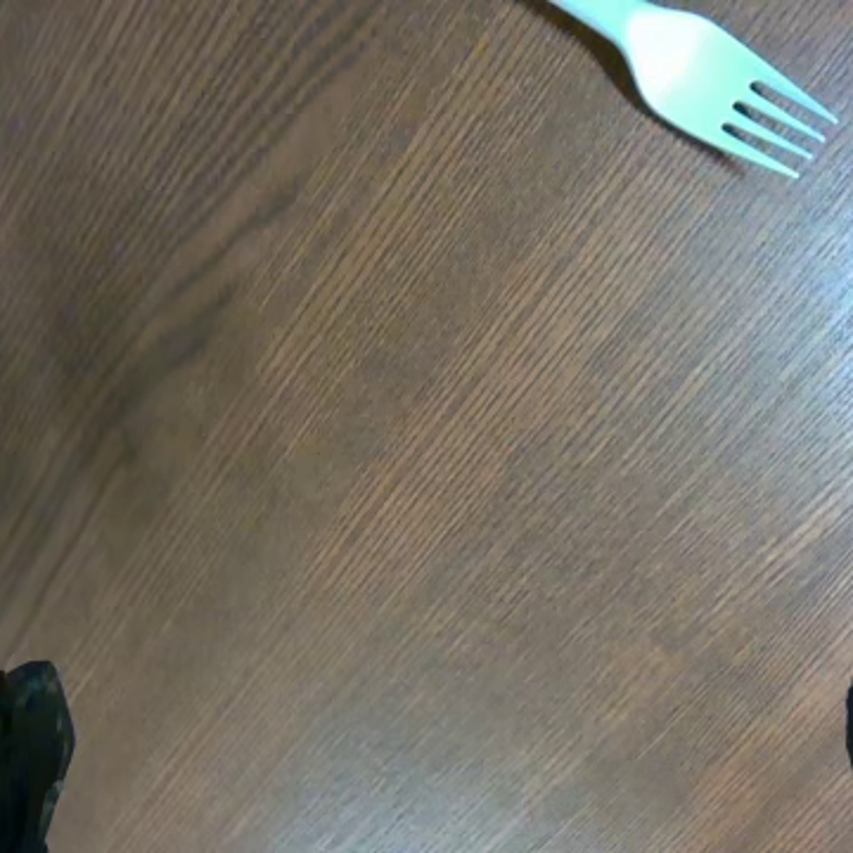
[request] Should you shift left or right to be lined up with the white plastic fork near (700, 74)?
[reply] right
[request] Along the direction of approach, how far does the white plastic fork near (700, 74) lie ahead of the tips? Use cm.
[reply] 15 centimeters
